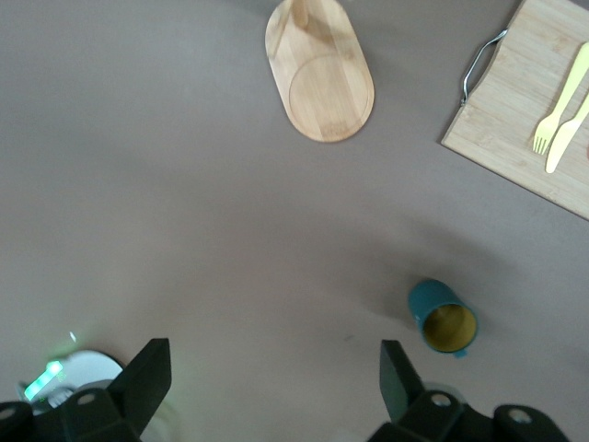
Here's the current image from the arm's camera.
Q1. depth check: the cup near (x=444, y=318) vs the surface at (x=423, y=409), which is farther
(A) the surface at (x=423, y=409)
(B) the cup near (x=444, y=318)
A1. (B) the cup near (x=444, y=318)

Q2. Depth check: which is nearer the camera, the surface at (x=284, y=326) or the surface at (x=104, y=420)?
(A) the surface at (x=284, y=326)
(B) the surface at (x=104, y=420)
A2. (B) the surface at (x=104, y=420)

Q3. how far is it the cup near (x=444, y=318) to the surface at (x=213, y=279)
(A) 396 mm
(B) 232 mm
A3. (A) 396 mm

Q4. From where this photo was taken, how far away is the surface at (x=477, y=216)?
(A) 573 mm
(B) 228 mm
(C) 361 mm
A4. (A) 573 mm

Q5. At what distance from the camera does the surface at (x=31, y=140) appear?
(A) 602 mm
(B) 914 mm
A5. (A) 602 mm

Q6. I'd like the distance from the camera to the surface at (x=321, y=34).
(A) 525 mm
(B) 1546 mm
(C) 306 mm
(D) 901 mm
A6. (A) 525 mm

